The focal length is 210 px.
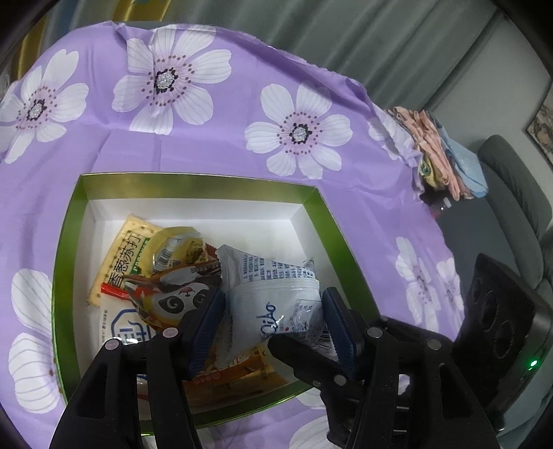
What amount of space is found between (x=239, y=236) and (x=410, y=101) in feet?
4.244

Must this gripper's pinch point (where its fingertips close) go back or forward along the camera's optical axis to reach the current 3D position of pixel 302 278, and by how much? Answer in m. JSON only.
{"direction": "back", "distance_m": 0.019}

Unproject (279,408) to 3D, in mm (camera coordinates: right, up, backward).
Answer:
(5, -166, -155)

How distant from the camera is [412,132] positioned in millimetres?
525

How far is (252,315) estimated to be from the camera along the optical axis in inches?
3.95

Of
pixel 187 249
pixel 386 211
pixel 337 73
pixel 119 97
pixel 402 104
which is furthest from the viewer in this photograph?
pixel 402 104

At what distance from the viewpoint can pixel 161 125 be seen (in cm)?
31.5

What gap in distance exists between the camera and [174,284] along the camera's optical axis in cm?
12.3

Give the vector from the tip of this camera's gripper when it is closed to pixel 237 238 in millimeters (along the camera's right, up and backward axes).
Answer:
(-44, 32, -119)

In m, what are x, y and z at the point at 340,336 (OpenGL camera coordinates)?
(0.029, -0.043, -0.082)

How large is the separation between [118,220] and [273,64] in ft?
1.232

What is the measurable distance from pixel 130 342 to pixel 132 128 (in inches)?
14.22

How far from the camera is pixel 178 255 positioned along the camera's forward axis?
6.18 inches

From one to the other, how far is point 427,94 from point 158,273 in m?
1.483

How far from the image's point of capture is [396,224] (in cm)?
49.1

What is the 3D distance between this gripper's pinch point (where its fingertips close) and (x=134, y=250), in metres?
0.135

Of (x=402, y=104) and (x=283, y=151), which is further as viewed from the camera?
(x=402, y=104)

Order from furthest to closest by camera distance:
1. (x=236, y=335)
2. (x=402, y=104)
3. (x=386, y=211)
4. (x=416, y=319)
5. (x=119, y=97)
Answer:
(x=402, y=104) → (x=386, y=211) → (x=416, y=319) → (x=119, y=97) → (x=236, y=335)

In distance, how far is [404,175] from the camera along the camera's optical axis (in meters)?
0.515

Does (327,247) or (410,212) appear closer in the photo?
(327,247)

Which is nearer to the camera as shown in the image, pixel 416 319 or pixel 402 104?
pixel 416 319

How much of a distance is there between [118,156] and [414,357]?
1.193 feet

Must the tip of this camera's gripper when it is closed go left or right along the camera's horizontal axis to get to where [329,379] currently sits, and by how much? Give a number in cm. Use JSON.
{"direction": "right", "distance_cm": 2.9}

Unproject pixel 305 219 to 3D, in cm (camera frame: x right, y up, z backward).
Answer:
(4.1, 2.2, -28.2)

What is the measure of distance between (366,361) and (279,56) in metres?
0.436

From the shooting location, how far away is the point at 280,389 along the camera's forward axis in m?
0.132

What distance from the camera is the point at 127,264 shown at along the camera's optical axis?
0.510 feet
